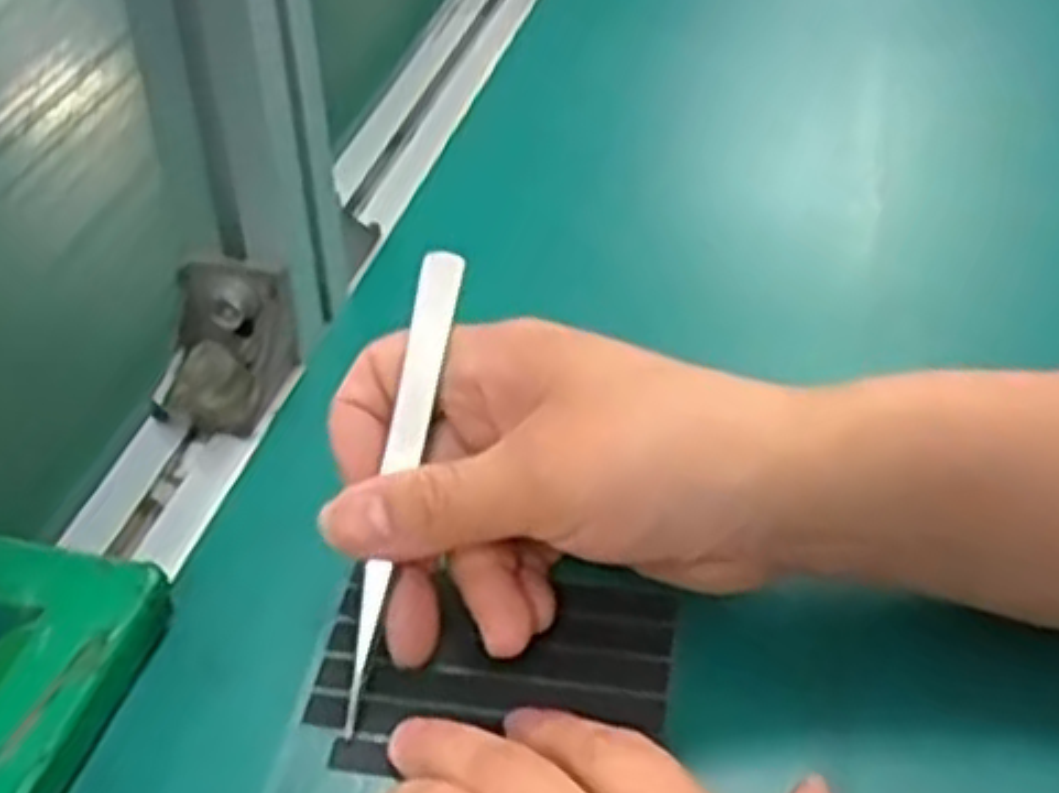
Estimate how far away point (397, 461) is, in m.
0.338
